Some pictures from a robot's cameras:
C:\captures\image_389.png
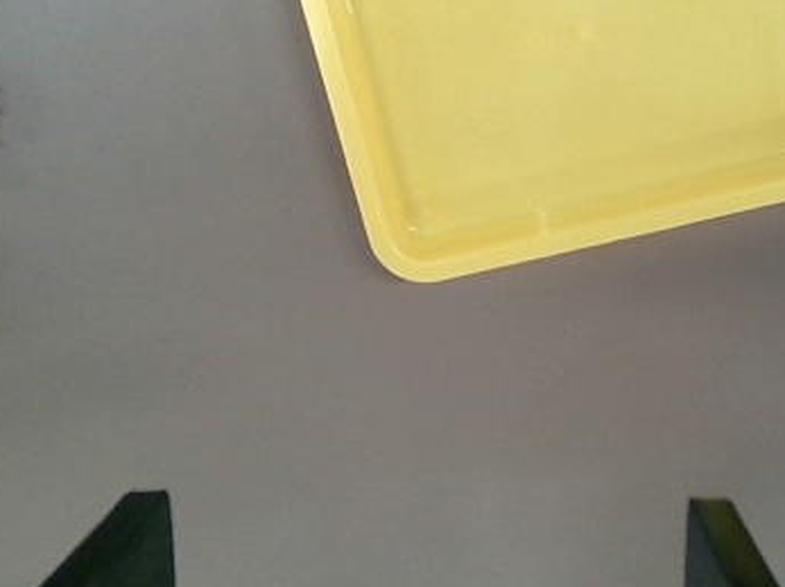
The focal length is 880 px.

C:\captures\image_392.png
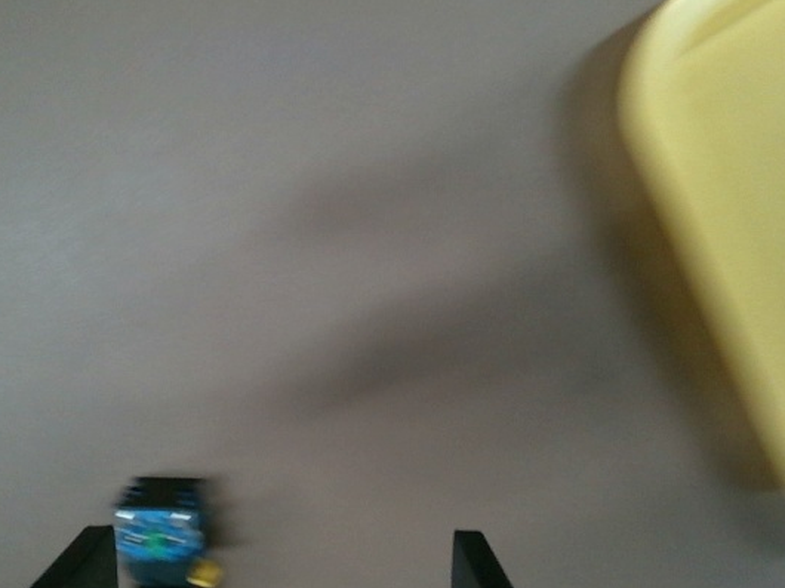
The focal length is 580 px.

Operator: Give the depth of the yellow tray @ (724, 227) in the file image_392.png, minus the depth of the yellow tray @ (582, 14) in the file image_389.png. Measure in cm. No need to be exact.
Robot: -32cm.
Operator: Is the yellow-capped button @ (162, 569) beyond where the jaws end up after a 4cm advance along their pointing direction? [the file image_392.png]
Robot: Yes.
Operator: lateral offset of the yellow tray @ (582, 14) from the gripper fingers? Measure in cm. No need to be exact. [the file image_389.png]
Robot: 7cm right.
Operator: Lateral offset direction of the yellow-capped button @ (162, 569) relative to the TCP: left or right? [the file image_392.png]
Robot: Left.
